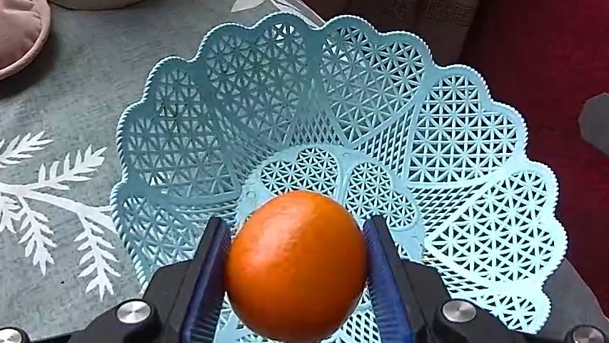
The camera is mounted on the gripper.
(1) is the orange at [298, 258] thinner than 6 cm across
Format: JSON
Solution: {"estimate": true}
